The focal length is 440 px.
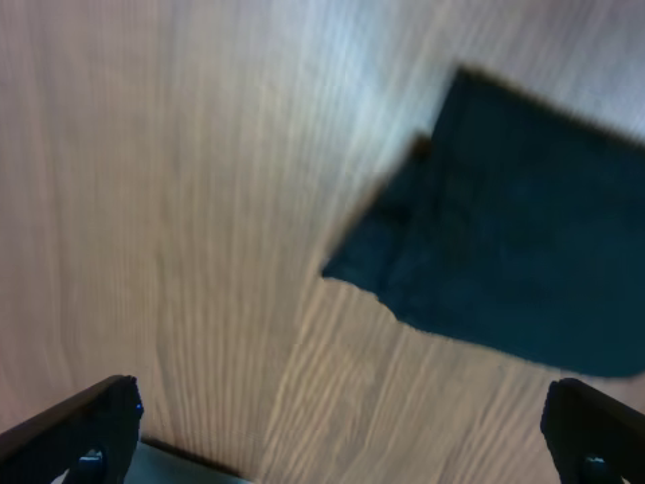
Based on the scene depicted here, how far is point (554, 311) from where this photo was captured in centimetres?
23.9

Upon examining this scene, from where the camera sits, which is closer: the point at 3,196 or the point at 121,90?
the point at 121,90

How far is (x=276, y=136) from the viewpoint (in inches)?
10.67

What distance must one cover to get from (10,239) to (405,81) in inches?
13.95

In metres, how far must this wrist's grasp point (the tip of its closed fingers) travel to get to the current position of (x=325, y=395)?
0.308

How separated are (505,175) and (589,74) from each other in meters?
0.063

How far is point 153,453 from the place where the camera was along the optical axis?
49.7cm

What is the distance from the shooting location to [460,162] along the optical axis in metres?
0.226

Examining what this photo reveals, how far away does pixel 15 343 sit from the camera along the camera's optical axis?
46.2 cm

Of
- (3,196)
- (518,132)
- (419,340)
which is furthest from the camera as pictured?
(3,196)

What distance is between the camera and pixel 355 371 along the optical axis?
361mm

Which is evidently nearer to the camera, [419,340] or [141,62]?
[141,62]

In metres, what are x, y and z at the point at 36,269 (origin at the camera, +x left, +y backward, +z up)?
(0.251, -0.393, -0.024)

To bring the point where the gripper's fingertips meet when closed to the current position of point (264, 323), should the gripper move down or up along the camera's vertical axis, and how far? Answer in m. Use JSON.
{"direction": "down", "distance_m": 0.032}

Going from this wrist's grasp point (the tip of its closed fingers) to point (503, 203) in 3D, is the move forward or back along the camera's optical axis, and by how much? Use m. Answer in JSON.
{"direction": "forward", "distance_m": 0.131}

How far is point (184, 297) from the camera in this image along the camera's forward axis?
36.5cm

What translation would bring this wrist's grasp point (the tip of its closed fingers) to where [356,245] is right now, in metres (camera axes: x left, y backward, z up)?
(-0.016, -0.155, 0.033)

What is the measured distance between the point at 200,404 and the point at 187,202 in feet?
0.747

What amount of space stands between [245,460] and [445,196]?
0.384 metres

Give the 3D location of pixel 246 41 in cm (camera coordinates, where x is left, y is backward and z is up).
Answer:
(4.2, -24.6, 11.3)

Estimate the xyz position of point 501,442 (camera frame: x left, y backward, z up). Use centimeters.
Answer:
(-15.2, -36.1, -17.0)

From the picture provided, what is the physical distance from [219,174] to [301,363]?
175 mm

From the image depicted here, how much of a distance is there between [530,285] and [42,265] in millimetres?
390

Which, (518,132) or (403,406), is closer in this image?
(518,132)

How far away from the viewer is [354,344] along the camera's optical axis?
0.346m

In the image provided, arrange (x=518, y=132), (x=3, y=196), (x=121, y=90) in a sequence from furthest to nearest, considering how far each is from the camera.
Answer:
(x=3, y=196) → (x=121, y=90) → (x=518, y=132)

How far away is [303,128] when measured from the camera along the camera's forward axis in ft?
0.866
